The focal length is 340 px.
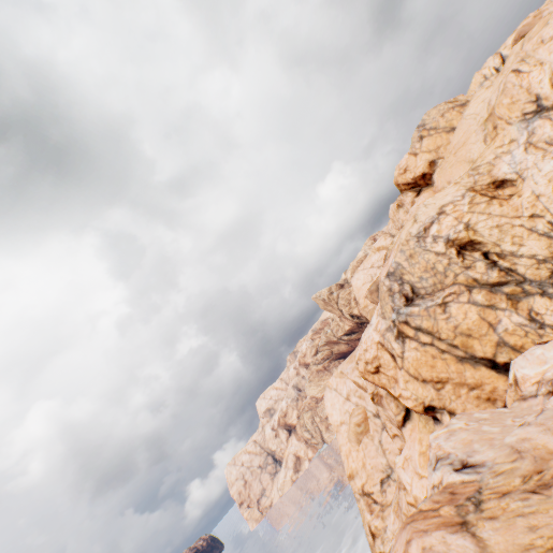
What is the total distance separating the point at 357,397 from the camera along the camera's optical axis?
55243mm

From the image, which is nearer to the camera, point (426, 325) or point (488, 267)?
point (488, 267)

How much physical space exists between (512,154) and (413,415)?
2637 cm

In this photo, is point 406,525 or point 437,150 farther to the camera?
point 437,150

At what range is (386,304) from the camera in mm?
33896

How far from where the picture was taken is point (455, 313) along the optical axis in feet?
91.3

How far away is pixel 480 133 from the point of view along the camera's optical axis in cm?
3407

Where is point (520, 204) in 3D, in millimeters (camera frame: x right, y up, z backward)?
(18988, 5704, -27336)

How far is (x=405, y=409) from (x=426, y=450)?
4.29m

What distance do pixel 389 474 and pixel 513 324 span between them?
117ft

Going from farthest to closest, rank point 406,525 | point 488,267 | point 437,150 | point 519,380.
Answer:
point 437,150, point 488,267, point 519,380, point 406,525

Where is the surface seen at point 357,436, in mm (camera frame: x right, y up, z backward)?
(12437, -24418, -54875)

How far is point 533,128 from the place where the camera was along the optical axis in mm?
28655

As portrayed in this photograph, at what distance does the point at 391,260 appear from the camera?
33730 millimetres

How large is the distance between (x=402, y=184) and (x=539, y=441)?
44384 mm

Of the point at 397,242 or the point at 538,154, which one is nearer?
the point at 538,154

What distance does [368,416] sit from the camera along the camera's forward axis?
53.8m

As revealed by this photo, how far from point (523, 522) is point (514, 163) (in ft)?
90.9

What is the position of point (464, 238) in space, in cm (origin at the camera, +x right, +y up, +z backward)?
(1512, 313, -2818)

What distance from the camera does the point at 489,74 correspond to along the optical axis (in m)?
53.6

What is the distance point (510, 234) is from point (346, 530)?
64.0 metres

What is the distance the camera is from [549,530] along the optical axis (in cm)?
1007

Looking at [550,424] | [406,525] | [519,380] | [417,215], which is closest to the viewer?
[406,525]
